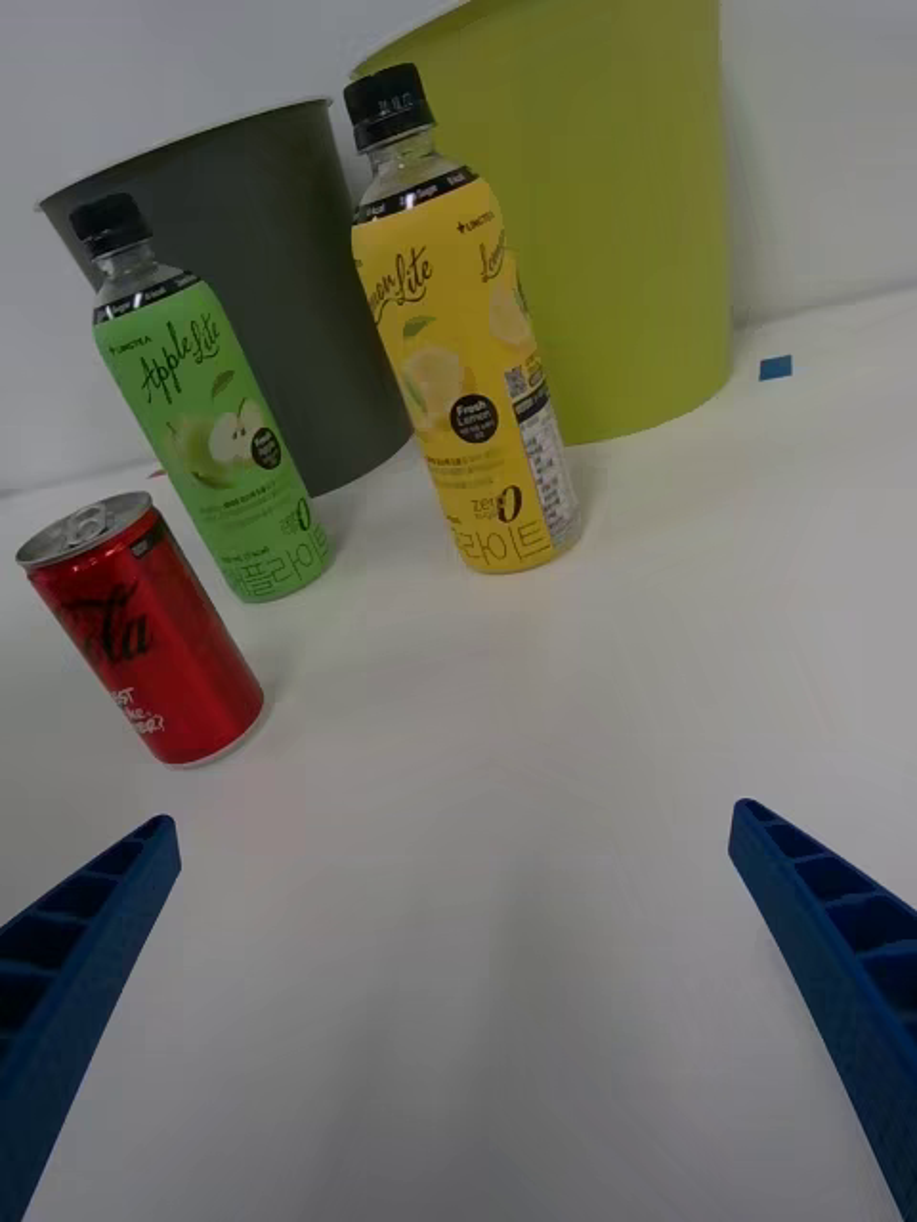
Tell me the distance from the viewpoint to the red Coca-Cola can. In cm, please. 27.7 cm
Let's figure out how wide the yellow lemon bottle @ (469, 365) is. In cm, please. 6.1 cm
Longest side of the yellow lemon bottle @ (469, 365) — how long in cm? 20.6 cm
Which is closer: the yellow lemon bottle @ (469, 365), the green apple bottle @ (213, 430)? the yellow lemon bottle
